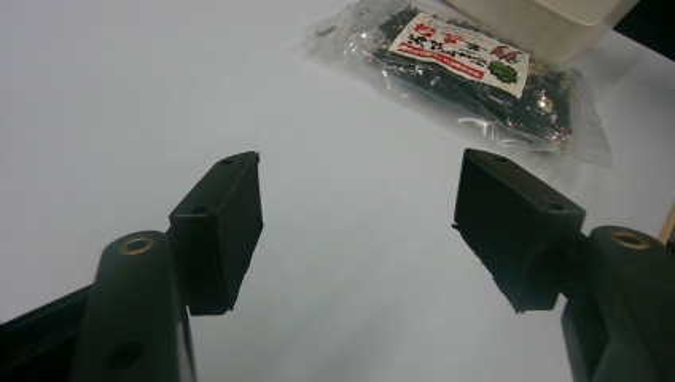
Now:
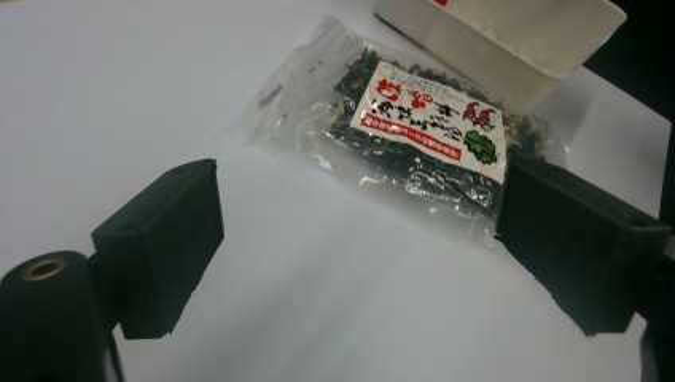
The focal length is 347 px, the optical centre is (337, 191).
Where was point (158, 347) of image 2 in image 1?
hidden
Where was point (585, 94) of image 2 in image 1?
[628, 61]
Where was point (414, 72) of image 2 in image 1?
[451, 23]
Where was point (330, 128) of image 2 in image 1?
[372, 51]
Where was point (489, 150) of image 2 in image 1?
[510, 74]
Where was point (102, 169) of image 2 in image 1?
[200, 61]
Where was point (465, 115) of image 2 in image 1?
[493, 52]
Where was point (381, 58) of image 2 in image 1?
[422, 11]
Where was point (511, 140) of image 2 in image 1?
[535, 72]
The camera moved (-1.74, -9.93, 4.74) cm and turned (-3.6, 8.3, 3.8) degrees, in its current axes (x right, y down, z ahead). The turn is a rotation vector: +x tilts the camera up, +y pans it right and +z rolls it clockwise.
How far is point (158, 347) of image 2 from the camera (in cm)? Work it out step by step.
Same point in image 1: hidden, so can't triangulate
Estimated depth ~ 15.8 cm
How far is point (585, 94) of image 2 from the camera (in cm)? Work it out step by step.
Same point in image 1: (628, 61)
Lens distortion: small
Without the rotation = (628, 61) rotated by (3.6, -8.3, -3.8) degrees = (548, 34)
Parallax in y = 34 - 94 = -60 px
Pixels from centre = 34 - 191 = -157 px
Depth = (focal length * move down - pixels from centre * move ahead) / parallax = (347 * (-9.93) - (-157) * 4.74) / (-60) = (-3445.71 - (-744.18)) / (-60) = -2701.53 / (-60) = 45.0 cm
